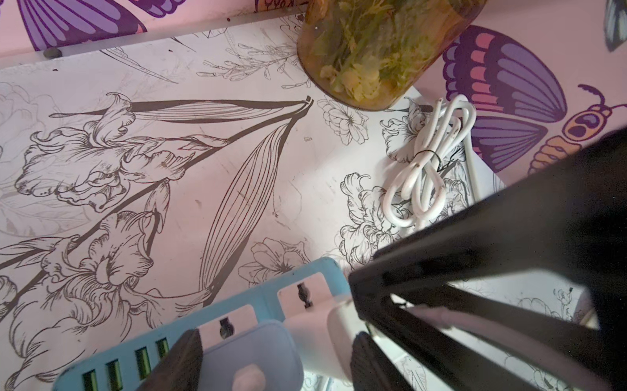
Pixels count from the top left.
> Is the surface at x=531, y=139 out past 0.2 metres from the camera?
Yes
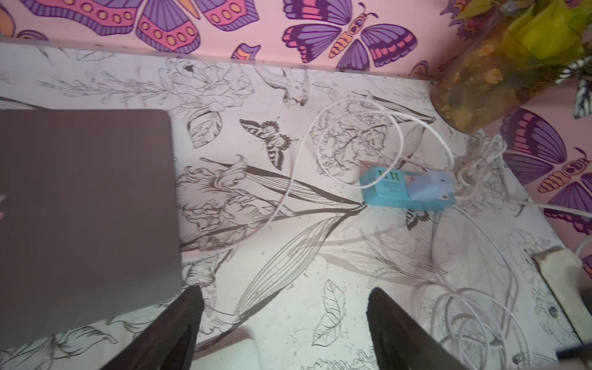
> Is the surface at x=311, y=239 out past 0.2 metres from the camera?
Yes
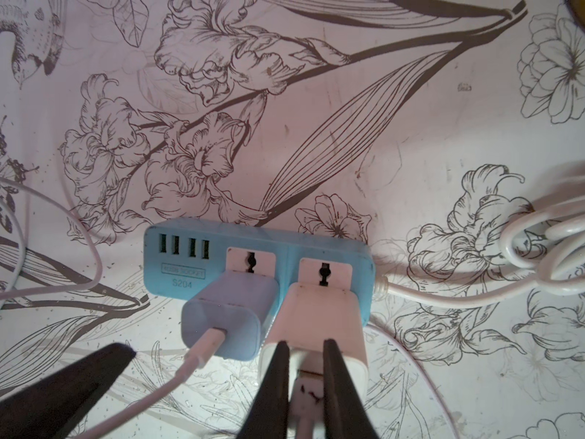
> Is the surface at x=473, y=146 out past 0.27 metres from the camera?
No
